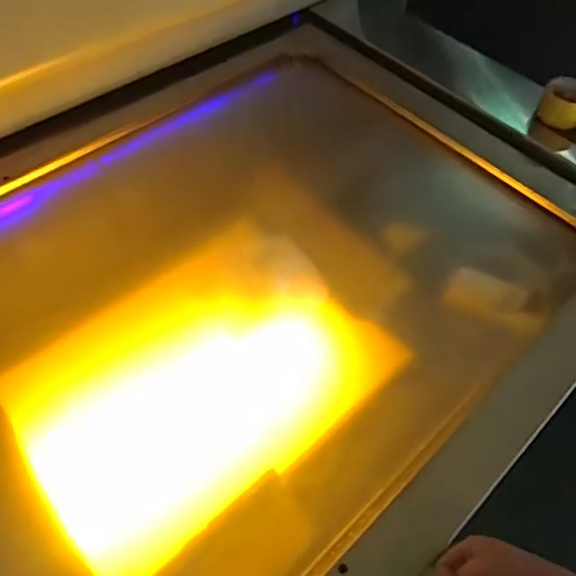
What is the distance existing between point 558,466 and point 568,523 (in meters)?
0.16

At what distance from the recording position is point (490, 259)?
108.4 centimetres

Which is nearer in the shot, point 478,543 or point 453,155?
point 478,543

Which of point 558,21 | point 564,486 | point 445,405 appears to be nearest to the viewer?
point 445,405

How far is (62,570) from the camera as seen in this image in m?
0.84

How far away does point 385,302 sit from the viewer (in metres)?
1.24

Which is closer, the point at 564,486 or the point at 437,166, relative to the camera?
the point at 437,166

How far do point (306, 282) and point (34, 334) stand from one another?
55.5cm

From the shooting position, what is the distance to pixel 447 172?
3.479 ft

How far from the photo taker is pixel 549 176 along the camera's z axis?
930 millimetres

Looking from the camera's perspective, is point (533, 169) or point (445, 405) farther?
point (533, 169)

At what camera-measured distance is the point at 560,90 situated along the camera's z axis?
0.97 m

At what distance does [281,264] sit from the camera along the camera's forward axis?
3.480 ft

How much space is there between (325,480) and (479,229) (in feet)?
1.86

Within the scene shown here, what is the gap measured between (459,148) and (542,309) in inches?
13.97

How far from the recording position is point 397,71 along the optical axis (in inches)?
43.06

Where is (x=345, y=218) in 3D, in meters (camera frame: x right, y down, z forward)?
(0.132, -0.157, 1.205)

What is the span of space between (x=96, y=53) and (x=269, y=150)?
46.0 centimetres

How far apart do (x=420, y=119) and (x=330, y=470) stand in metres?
0.67

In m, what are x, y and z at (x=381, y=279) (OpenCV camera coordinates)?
(0.215, -0.022, 1.227)

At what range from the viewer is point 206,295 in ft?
3.62

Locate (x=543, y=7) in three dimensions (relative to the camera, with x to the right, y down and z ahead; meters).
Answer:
(0.649, -0.711, 1.309)

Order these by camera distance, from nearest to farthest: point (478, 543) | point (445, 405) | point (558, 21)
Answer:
1. point (478, 543)
2. point (445, 405)
3. point (558, 21)
